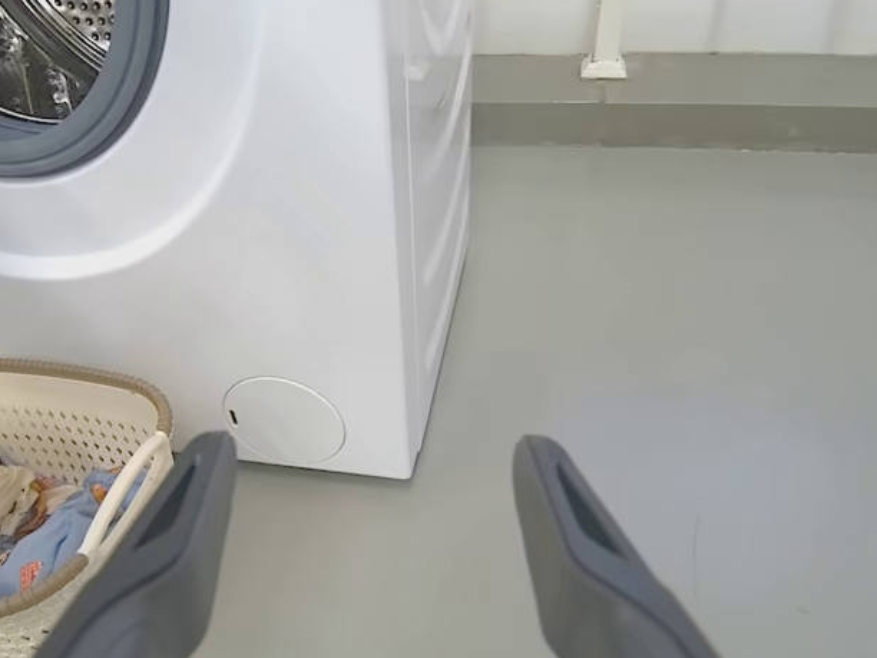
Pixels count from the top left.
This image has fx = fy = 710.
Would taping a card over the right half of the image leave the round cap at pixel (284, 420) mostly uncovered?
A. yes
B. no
A
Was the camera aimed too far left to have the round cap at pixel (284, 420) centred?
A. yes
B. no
B
